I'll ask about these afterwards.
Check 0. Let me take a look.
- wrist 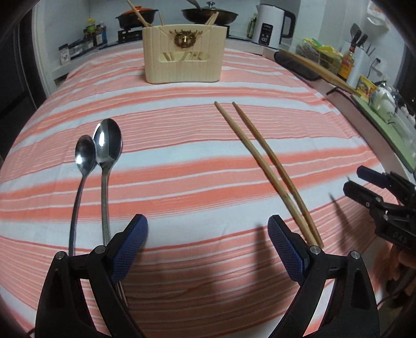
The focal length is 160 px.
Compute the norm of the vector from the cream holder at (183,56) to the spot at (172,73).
4.3 cm

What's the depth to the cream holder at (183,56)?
24.2 cm

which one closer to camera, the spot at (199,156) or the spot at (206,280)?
The spot at (206,280)

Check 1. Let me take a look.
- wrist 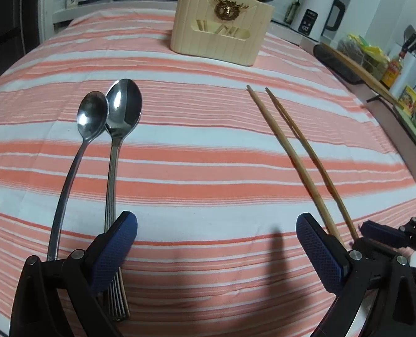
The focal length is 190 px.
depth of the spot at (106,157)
13.7 cm

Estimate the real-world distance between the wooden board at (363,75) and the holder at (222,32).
39.1 cm

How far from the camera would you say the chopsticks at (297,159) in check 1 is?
17.6 cm

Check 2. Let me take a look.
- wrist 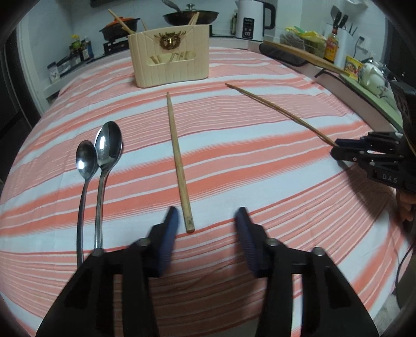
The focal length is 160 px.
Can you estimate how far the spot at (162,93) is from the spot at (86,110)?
17.0 cm

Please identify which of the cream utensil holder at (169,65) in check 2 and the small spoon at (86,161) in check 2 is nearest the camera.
The small spoon

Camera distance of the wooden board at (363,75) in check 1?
33.2 cm

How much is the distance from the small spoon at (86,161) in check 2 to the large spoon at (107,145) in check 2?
3.3 cm

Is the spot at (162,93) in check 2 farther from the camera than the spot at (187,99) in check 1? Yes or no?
Yes

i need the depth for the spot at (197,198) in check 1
13.4 cm

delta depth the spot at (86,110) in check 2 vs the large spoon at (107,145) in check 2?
9.1 cm

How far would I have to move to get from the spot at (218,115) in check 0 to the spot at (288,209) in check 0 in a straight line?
15.3 cm

